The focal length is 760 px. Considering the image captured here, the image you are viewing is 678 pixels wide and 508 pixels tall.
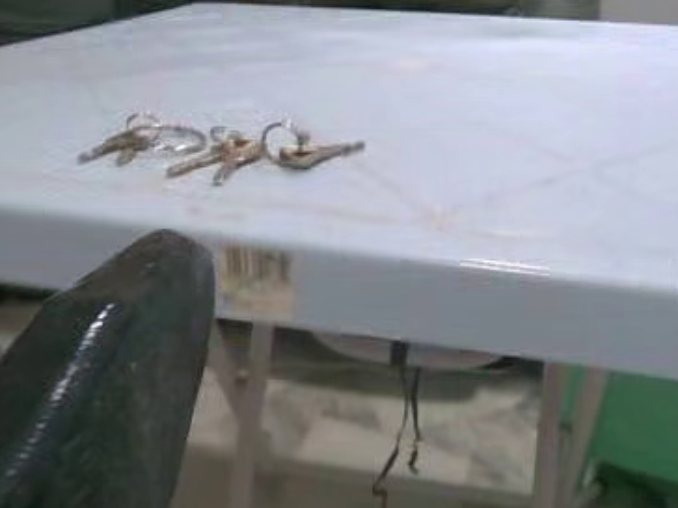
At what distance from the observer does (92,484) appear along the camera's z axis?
66 millimetres

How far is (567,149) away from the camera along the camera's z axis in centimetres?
43.9

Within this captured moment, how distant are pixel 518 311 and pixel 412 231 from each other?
6.2 cm

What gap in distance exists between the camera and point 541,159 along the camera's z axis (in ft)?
1.391

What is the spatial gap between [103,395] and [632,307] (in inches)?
10.21

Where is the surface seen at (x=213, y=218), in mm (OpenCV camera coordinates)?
(-57, -16, 348)

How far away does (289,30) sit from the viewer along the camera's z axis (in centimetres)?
82.2

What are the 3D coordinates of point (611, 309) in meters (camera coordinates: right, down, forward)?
(0.108, 0.022, 0.291)

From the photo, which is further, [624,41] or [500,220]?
[624,41]

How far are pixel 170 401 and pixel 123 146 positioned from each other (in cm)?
37.3

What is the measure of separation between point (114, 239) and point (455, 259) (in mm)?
155

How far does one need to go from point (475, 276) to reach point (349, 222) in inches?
2.71

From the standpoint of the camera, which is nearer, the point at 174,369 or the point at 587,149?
the point at 174,369

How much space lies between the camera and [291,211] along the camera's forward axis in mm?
354

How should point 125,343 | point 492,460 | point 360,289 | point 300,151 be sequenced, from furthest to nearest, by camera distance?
point 492,460 > point 300,151 > point 360,289 > point 125,343

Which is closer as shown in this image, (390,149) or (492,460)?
(390,149)

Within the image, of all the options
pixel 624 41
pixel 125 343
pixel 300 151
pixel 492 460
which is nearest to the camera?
pixel 125 343

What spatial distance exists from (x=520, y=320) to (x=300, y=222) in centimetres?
10.8

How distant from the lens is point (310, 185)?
38.4 cm

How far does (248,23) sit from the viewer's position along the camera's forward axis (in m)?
0.857

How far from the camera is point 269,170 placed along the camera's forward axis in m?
0.403

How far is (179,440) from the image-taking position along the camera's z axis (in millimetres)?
88

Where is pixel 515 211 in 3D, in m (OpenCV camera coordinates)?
(0.084, -0.021, 0.353)
